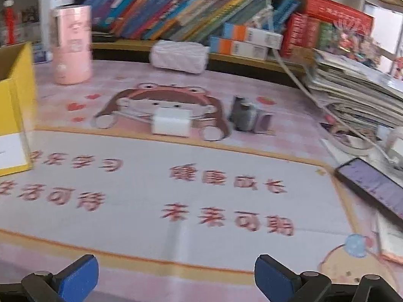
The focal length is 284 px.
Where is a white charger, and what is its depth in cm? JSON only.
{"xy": [172, 121], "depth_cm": 37.1}
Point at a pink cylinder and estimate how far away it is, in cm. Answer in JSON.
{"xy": [71, 49], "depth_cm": 47.3}
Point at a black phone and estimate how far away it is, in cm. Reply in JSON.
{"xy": [386, 193], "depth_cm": 30.3}
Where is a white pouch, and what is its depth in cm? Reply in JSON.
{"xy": [179, 57], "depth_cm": 56.7}
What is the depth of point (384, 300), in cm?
6.5
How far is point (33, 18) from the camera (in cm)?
75.0
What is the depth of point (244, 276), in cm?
22.8
